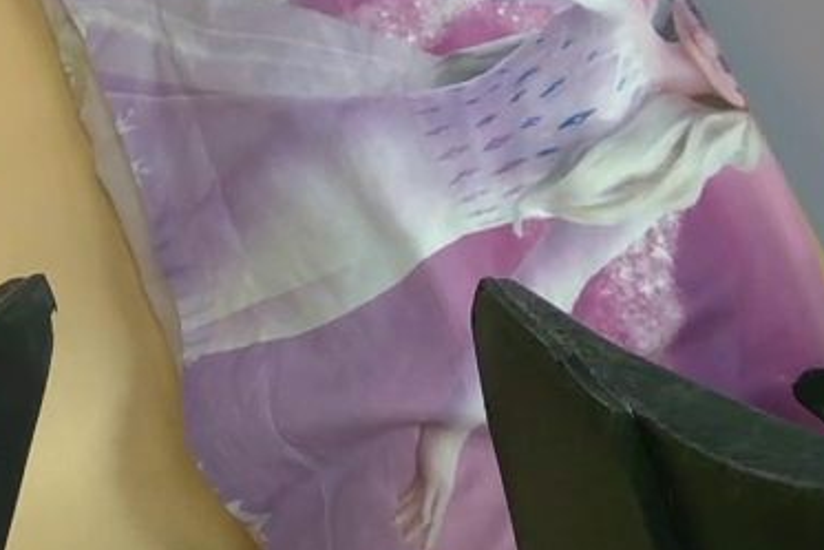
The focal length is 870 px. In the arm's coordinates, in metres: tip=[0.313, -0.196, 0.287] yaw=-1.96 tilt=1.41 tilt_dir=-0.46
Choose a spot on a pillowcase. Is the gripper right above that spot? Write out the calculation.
Pillowcase: pixel (447, 122)
Where the gripper would land: (3, 521)
Gap right in the picture ≈ 0.121 m
Gap up in the picture ≈ 0.133 m
Picture right, in the arm's axes = (cos(yaw), sin(yaw)) = (cos(-1.96), sin(-1.96)) = (-0.379, -0.925)
Picture up, in the arm's axes = (-sin(yaw), cos(yaw)) = (0.925, -0.379)
Move = gap right × picture right + gap up × picture up = 0.121 × (-0.379, -0.925) + 0.133 × (0.925, -0.379) = (0.077, -0.162) m
Goal = tip + move = (0.313, -0.196) + (0.077, -0.162) = (0.390, -0.358) m
Length of the move = √(0.077² + (-0.162)²) = 0.179 m
Lined up (within 0.02 m)? 0.179 ≥ 0.02, so no
